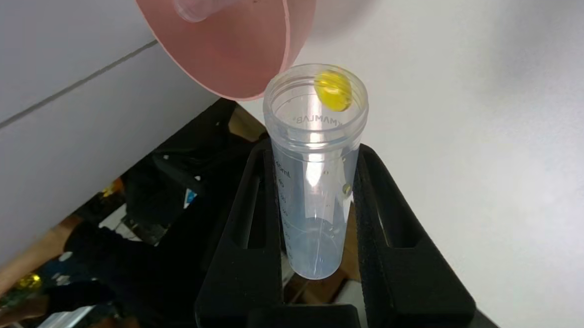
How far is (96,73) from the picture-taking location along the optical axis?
14.37 inches

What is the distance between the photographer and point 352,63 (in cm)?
25.7

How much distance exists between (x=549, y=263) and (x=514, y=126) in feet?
0.447

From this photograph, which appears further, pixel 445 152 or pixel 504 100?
pixel 445 152

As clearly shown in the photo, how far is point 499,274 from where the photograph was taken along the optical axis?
31.0 centimetres

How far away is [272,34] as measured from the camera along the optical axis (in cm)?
26.2

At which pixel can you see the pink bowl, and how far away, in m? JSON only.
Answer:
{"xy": [251, 49], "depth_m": 0.267}

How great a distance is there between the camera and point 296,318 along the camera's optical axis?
62 millimetres

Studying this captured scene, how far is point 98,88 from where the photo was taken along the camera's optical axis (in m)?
0.387

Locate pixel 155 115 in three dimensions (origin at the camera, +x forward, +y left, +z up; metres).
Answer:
(0.596, 0.257, 0.091)

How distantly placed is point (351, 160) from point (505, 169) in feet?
0.601

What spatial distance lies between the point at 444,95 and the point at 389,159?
0.088 meters

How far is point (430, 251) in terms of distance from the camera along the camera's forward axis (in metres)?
0.077

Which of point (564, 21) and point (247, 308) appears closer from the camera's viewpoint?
point (247, 308)

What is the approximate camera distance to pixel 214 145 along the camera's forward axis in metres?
1.031

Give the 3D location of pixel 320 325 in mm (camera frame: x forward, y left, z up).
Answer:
(61, -5, -31)

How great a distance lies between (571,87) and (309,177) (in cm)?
17.1

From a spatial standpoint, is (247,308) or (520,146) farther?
(520,146)
